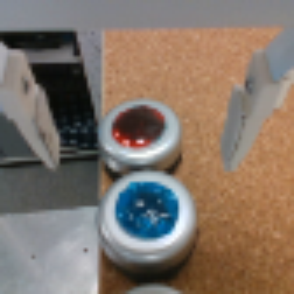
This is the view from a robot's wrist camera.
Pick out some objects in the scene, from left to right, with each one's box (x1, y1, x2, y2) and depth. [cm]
1. silver jar with blue lid: [98, 172, 196, 276], 23.6 cm
2. silver jar with blue lid: [98, 98, 182, 175], 28.5 cm

